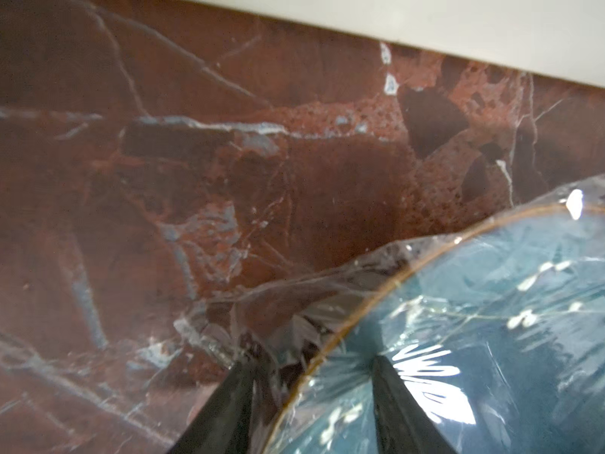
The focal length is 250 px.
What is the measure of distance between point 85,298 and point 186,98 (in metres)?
0.066

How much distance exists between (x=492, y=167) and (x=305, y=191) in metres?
0.082

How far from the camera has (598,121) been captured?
0.369 feet

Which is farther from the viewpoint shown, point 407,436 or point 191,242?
point 191,242

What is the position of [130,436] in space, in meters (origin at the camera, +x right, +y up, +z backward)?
(-0.063, -0.072, -0.096)

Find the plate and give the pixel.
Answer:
(540, 335)

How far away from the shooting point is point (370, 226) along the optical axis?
99mm

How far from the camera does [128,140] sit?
7.6cm

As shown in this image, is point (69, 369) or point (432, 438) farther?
point (69, 369)

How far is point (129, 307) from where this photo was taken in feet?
0.282

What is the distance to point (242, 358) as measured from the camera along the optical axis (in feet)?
0.314

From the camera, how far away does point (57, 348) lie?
84 mm

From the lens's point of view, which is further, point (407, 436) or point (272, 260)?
point (272, 260)

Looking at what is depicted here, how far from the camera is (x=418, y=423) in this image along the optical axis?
6.3cm

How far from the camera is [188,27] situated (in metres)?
0.073

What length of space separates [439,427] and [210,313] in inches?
4.96

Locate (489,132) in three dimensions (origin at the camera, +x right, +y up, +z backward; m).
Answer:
(0.077, 0.036, -0.101)

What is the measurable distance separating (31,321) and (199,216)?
2.28 inches
